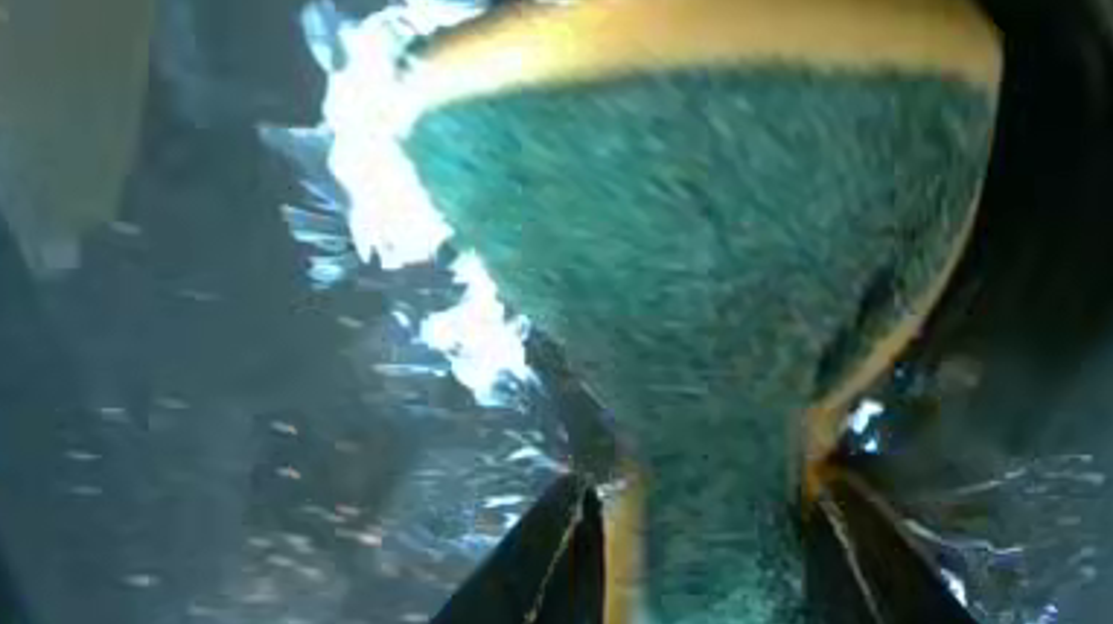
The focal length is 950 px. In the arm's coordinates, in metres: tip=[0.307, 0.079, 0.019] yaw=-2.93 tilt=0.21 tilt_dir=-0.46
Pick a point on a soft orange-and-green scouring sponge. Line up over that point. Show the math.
Soft orange-and-green scouring sponge: at (697, 141)
Spot straight below the gripper: (697, 530)
Error right in the image ≈ 0.001 m
Error up in the image ≈ 0.041 m
Image right, in the arm's axes = (cos(yaw), sin(yaw)) = (cos(-2.93), sin(-2.93)) = (-0.978, -0.210)
Image up, in the arm's axes = (-sin(yaw), cos(yaw)) = (0.210, -0.978)
Move = error right · image right + error up · image up = 0.001 · (-0.978, -0.210) + 0.041 · (0.210, -0.978) = (0.008, -0.040) m
Goal = tip + move = (0.307, 0.079) + (0.008, -0.040) = (0.315, 0.039) m
Distance to move = √(0.008² + (-0.040)²) = 0.041 m
Lined up already (within 0.02 m)? 0.041 ≥ 0.02, so no
